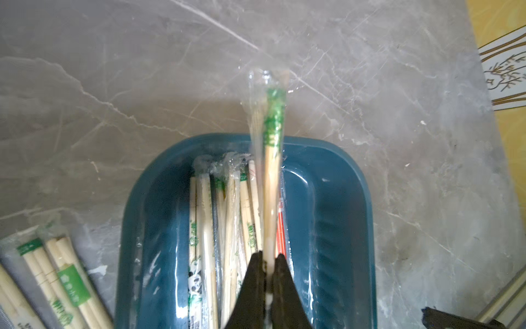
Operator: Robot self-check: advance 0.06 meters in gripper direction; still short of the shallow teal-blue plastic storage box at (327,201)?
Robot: yes
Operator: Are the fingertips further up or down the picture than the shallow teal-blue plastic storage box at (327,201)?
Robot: The fingertips are further down in the picture.
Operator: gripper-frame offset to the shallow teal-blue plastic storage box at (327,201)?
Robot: You'd move 0.061 meters right, 0.024 meters down and 0.077 meters forward.
